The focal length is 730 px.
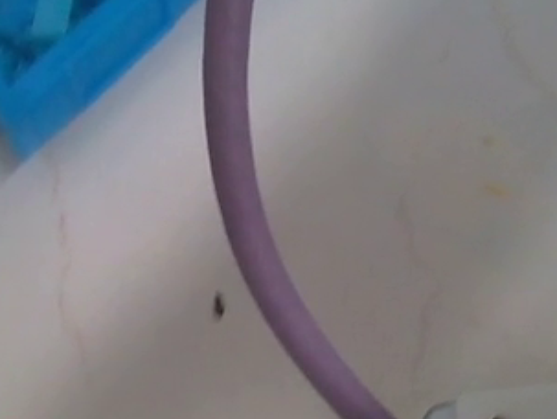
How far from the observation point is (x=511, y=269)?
0.344m

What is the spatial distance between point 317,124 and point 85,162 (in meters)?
0.122

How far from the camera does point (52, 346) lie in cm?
31.5

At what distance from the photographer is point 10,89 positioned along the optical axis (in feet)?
1.030

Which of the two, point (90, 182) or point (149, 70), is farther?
point (149, 70)

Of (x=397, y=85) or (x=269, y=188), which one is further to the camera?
(x=397, y=85)

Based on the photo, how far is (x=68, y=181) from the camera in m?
0.364

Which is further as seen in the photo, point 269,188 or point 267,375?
point 269,188

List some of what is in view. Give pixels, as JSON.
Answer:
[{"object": "purple cable", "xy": [278, 276]}]

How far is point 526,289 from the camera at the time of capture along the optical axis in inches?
13.31

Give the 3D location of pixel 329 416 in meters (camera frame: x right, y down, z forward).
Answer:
(0.022, 0.087, 0.303)

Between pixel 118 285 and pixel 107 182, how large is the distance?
0.195 feet

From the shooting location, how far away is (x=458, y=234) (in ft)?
1.157

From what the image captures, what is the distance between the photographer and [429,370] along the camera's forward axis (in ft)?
1.035

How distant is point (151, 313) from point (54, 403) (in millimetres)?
60

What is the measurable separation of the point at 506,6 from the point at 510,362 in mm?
213

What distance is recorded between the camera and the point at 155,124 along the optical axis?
38.5 cm

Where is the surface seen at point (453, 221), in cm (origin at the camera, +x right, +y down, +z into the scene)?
(8.2, 0.7, 35.7)
